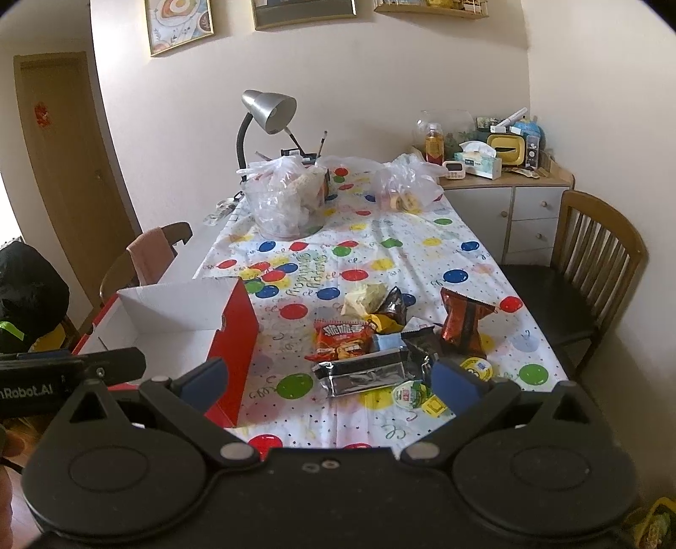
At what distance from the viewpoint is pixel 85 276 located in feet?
5.89

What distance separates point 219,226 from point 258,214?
0.24 m

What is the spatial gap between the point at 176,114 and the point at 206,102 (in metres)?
0.13

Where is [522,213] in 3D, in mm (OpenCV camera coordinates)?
(670, -255, 934)

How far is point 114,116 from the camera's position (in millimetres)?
946

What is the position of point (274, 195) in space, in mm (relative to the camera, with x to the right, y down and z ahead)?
(-131, -212, 702)

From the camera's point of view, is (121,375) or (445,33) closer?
(121,375)

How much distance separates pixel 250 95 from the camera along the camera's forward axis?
81.5 centimetres

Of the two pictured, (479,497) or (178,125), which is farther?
(178,125)

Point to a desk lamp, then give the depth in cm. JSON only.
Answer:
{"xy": [266, 112], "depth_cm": 78.0}

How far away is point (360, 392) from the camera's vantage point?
0.38 metres

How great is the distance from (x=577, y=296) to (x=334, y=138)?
3.504 ft

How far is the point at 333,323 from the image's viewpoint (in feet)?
1.52

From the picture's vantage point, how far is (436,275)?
1.855ft

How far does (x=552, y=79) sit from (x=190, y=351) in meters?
1.43

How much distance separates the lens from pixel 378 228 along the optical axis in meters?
0.75

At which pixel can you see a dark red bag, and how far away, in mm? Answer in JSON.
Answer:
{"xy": [463, 321], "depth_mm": 393}

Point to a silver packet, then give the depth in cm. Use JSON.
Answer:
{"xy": [363, 374], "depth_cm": 37.8}

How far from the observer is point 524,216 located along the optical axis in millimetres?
941

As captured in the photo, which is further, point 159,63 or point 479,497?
point 159,63
